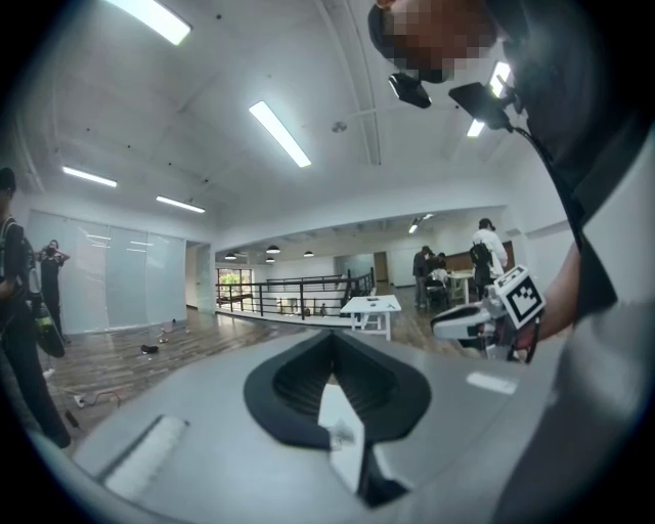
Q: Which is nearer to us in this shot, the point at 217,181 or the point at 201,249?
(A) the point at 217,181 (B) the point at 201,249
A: A
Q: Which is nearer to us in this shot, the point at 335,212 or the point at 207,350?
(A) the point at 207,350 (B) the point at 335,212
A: A
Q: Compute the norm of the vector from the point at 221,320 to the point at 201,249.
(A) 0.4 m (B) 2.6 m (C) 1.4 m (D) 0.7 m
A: B
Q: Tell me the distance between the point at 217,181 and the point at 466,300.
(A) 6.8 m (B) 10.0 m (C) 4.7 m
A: A
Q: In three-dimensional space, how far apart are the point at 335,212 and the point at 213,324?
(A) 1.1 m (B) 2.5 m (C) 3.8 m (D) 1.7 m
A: C
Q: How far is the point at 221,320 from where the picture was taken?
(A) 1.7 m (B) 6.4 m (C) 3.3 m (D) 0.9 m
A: C
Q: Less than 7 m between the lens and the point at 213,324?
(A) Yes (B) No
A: A
